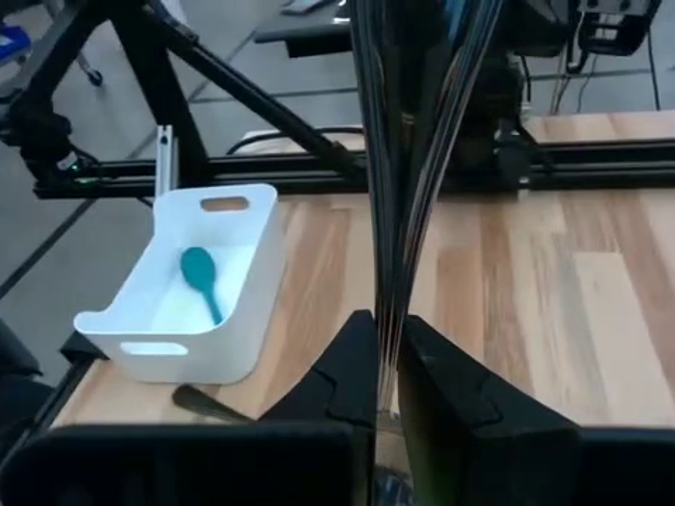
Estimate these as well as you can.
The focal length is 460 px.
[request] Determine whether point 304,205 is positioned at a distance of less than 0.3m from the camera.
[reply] no
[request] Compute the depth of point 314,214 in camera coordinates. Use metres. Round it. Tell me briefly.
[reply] Close to 0.56m.
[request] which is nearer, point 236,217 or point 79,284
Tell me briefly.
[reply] Point 236,217 is closer.
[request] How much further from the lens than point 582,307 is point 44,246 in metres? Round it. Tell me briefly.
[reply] by 1.73m
